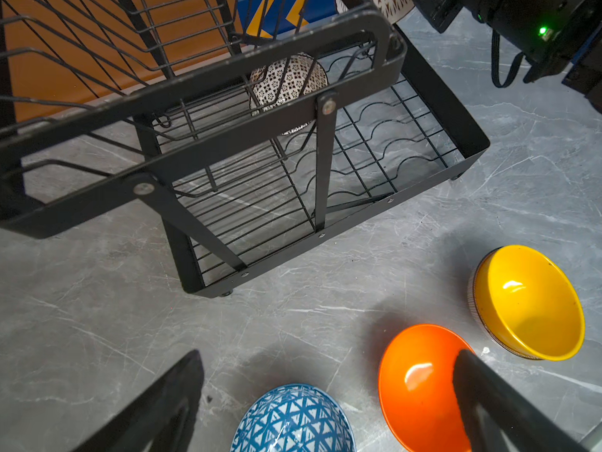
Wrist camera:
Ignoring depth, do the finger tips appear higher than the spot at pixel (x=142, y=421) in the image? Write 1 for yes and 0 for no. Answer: 1
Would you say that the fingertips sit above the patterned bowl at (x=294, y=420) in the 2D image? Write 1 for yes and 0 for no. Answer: 1
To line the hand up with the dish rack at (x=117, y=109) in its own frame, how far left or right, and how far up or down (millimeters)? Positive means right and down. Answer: -75, -79
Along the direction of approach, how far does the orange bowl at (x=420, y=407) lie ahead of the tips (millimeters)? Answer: 102
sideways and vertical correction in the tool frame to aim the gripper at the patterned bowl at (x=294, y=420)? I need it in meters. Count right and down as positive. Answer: -0.040, +0.225
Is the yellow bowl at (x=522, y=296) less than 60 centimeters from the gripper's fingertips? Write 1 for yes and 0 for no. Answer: 1
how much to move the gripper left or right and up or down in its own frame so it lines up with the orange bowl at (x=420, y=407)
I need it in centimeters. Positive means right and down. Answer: +9.7, +21.4
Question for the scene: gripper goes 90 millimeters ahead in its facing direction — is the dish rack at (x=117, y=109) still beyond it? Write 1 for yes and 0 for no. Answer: 0
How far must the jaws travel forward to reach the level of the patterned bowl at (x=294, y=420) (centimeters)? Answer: 9.6
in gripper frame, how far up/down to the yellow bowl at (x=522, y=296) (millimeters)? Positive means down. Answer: +134
